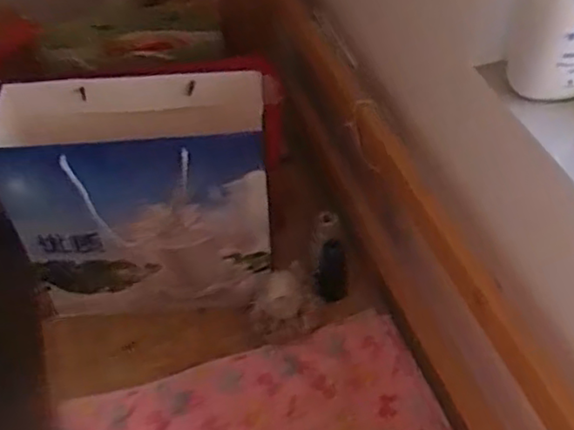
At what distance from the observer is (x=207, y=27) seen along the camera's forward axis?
1.100 meters

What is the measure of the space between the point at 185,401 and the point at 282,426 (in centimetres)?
14.0

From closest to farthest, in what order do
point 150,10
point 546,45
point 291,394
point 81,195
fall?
point 546,45, point 81,195, point 291,394, point 150,10

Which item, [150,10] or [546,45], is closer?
[546,45]

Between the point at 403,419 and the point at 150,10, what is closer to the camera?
the point at 403,419

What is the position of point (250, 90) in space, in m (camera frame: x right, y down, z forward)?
(-0.048, -0.164, 0.872)

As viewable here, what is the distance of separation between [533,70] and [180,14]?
0.646 meters

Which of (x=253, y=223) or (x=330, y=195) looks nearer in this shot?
(x=253, y=223)

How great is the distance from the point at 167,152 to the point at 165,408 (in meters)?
0.361

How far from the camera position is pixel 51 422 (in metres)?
0.872

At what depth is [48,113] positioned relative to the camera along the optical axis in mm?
890

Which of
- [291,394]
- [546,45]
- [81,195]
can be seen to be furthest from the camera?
[291,394]

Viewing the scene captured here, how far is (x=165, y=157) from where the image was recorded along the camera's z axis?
2.608 feet

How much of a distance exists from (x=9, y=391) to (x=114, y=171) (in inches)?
13.18

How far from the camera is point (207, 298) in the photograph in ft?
3.245

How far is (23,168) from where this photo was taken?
0.793 m

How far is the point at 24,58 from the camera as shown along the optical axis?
106.6cm

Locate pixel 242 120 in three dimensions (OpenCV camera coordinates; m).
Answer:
(-0.060, -0.128, 0.894)

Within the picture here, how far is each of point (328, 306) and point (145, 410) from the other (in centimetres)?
29.7

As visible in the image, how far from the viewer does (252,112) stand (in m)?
0.891

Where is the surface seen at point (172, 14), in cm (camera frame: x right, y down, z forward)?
(-18.9, -33.0, 109.4)

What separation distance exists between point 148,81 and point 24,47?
326mm

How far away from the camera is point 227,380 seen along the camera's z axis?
0.938 meters
